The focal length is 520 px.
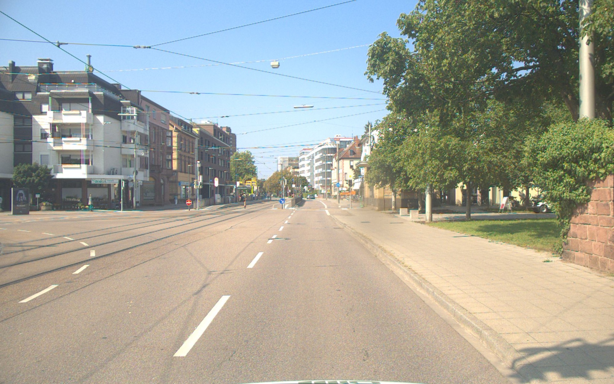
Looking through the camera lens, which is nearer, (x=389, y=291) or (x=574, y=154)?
(x=389, y=291)

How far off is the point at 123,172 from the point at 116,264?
177ft

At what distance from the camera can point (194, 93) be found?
2115 centimetres

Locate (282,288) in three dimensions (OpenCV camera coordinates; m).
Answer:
(-0.48, 1.56, 8.47)

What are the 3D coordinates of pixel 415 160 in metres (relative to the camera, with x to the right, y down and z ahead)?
(5.33, -1.40, 26.58)

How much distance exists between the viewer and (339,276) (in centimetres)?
978

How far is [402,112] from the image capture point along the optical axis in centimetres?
1839

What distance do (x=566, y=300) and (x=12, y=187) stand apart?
6233cm

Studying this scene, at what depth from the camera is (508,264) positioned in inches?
382

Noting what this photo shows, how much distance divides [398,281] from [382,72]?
866 cm

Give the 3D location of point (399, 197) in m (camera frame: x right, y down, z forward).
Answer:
(7.76, 0.74, 45.72)

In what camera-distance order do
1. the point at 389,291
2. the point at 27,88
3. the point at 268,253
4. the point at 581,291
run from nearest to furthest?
the point at 581,291 → the point at 389,291 → the point at 268,253 → the point at 27,88

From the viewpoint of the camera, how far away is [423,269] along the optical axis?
975 centimetres

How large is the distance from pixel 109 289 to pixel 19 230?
62.3ft

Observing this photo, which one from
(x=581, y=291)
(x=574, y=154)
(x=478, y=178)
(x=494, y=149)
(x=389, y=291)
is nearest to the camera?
(x=581, y=291)

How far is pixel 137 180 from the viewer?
59496 millimetres

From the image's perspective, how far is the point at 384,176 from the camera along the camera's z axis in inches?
1530

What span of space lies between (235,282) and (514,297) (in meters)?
4.57

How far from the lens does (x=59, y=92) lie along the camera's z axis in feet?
184

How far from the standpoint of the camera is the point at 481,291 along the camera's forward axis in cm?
757

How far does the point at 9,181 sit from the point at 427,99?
54.7m

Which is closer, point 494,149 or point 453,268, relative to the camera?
point 453,268

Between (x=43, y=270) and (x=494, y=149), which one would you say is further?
(x=494, y=149)
